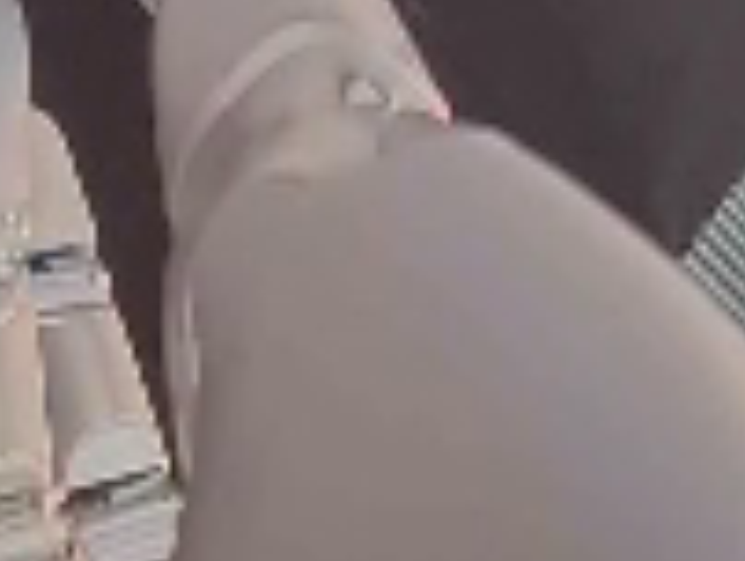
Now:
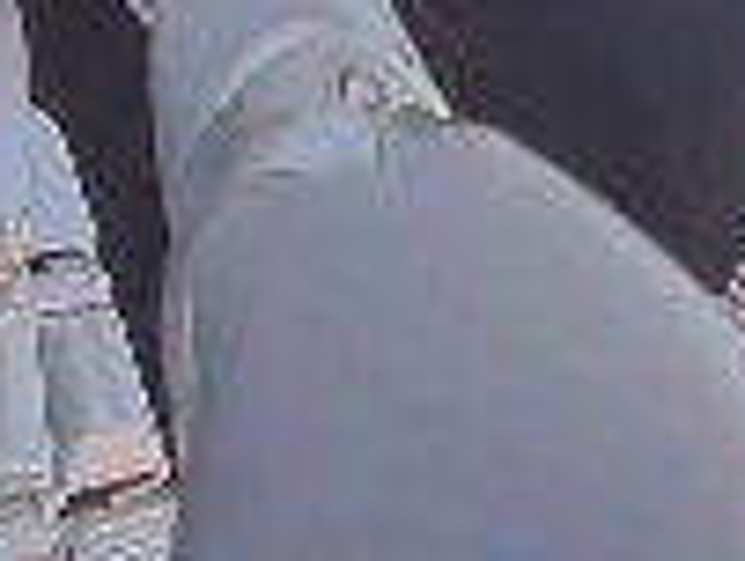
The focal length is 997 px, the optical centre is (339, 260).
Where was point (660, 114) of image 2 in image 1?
[623, 77]
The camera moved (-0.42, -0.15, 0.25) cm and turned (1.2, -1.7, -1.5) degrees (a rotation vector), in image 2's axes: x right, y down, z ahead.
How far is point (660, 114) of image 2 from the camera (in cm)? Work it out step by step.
Same point in image 1: (623, 77)
Lens distortion: too large to triangulate
Estimated depth ≈ 111.5 cm
